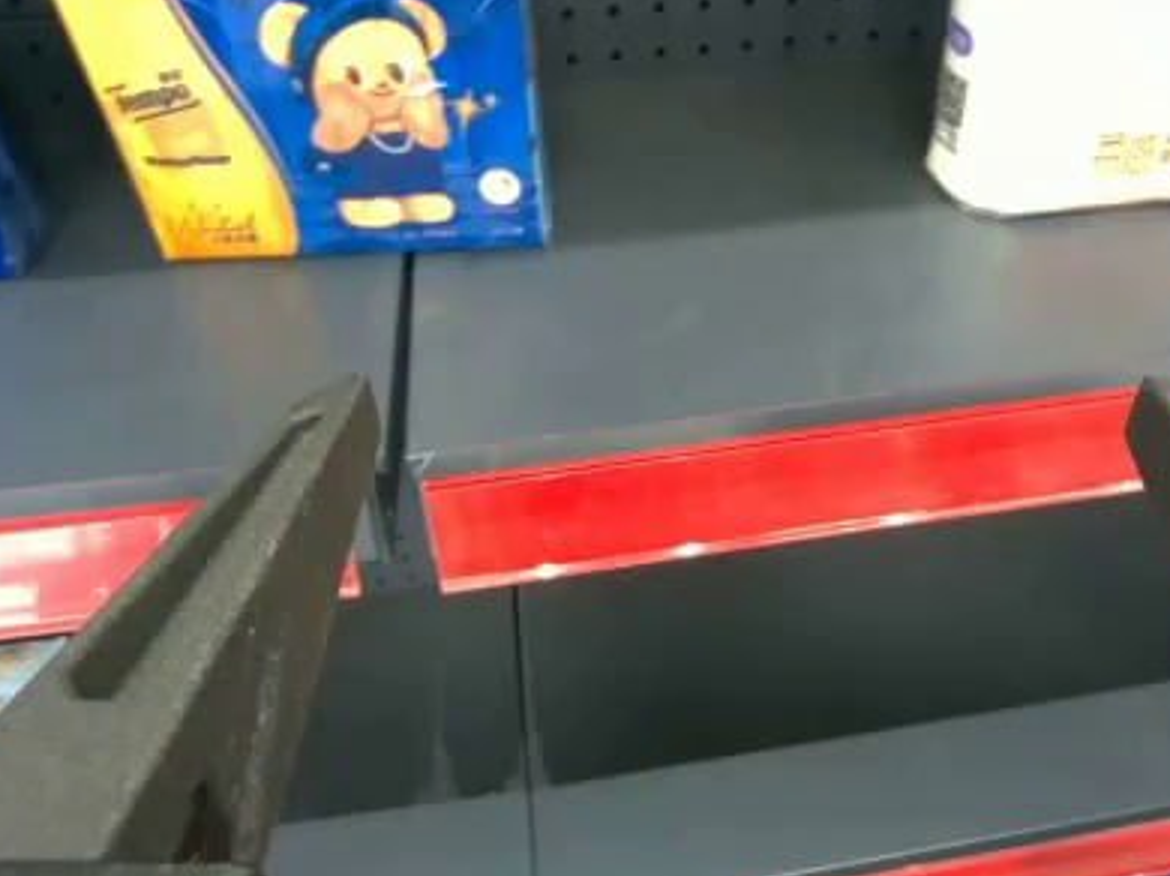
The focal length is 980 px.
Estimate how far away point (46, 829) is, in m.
0.069
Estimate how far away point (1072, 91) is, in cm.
40.0
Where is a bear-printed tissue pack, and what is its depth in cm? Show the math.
Position in the image: (298, 22)
Endpoints: (88, 75), (529, 75)
Apparent span = 529 − 88 = 441 px
True span ≈ 15.8 cm
Distance = focal length × true span / apparent span = 980 × 15.8 / 441 = 35.1 cm
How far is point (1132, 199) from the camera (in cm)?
43.9
